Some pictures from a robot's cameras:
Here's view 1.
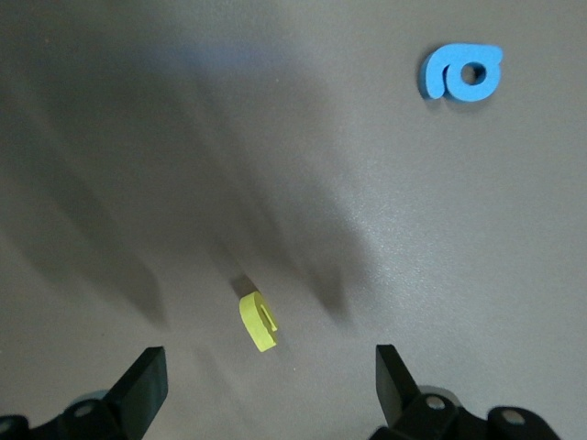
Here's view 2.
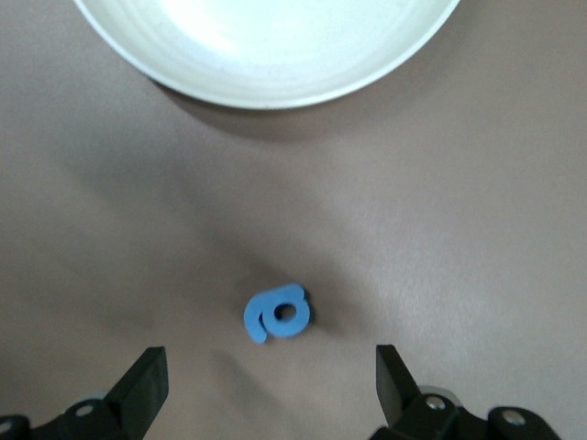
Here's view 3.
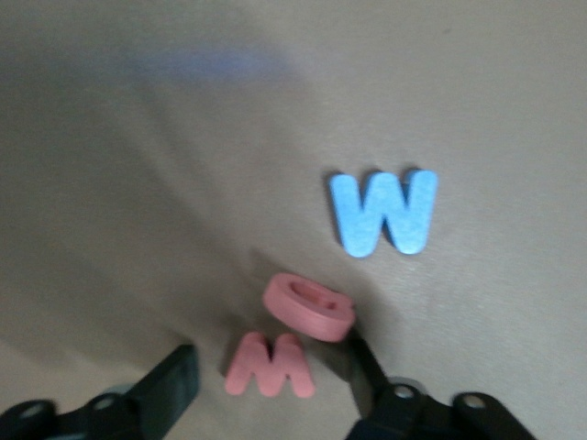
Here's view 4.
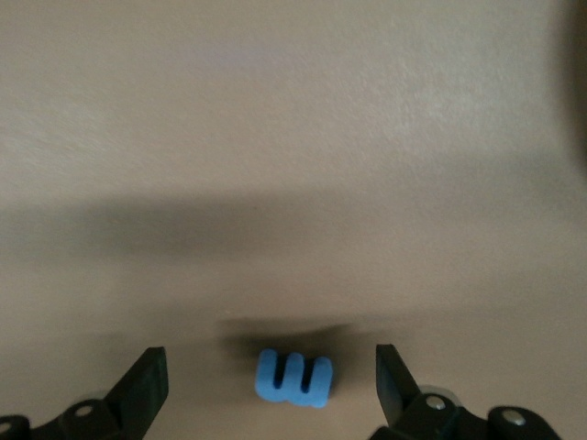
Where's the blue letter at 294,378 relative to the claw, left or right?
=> right
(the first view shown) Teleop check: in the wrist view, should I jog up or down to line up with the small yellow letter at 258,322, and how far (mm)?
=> 15 up
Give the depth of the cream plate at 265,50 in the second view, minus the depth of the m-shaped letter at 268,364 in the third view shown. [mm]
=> 32
